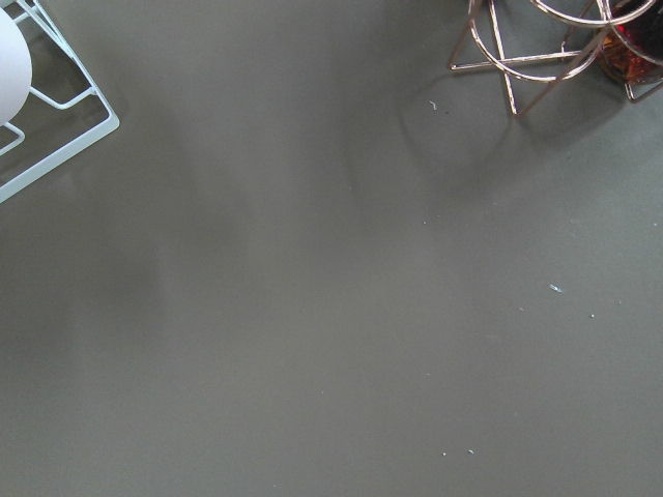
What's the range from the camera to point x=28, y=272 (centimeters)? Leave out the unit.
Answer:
33.5
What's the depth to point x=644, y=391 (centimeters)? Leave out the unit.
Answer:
33.2
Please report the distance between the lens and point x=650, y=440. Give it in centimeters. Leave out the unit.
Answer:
32.8
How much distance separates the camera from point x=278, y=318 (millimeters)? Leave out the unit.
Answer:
334
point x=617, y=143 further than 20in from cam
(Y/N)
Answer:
N.
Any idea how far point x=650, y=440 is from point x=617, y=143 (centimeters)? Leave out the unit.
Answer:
21.2
